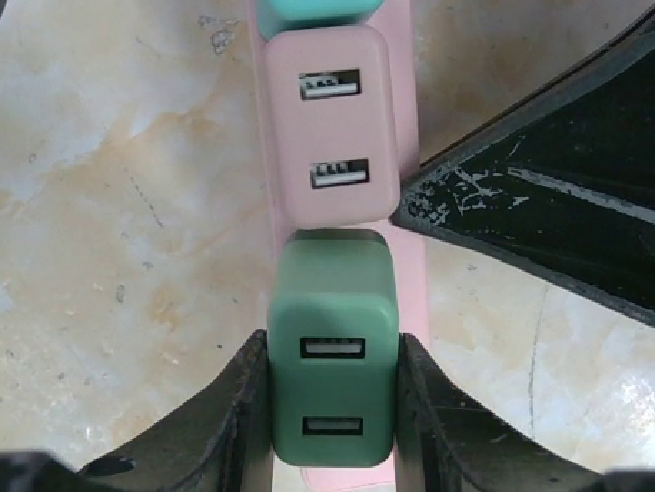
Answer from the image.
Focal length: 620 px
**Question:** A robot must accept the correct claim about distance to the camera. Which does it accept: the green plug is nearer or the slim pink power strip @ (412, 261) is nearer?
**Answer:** The green plug is nearer.

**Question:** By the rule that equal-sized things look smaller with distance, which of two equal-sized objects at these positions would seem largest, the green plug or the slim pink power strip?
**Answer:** The green plug.

